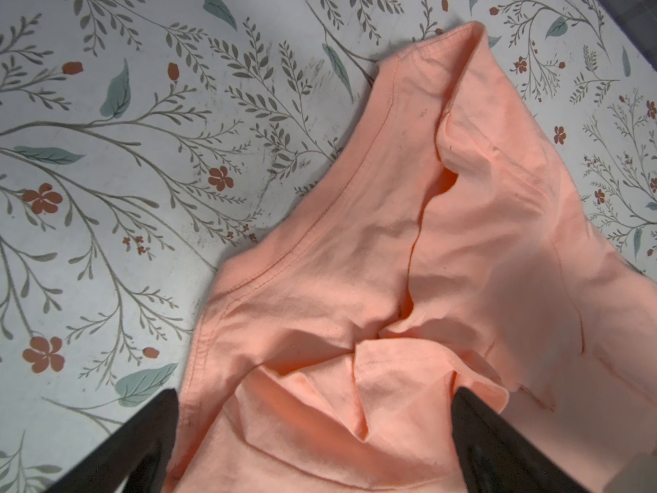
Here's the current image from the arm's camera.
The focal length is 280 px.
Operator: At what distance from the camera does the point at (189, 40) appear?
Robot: Estimated at 16.3 cm.
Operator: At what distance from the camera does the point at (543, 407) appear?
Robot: Estimated at 25.2 cm.
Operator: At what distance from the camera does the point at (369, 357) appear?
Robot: Estimated at 18.8 cm.
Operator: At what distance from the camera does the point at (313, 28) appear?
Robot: Estimated at 19.1 cm.
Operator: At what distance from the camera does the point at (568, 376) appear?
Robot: Estimated at 26.5 cm.
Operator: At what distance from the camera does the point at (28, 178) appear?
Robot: Estimated at 13.5 cm.
